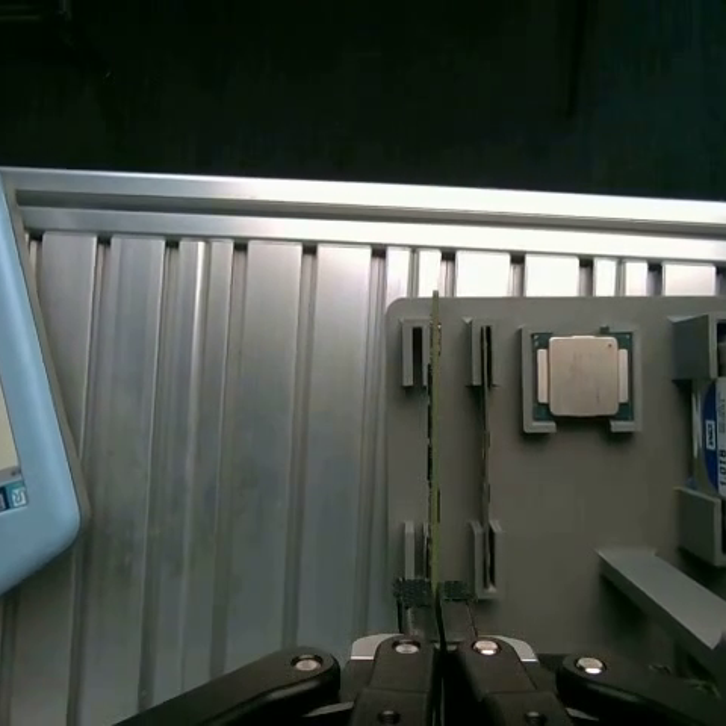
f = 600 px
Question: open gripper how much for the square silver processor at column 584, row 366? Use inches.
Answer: About 1.7 in

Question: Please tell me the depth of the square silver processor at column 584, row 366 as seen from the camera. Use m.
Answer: About 0.320 m

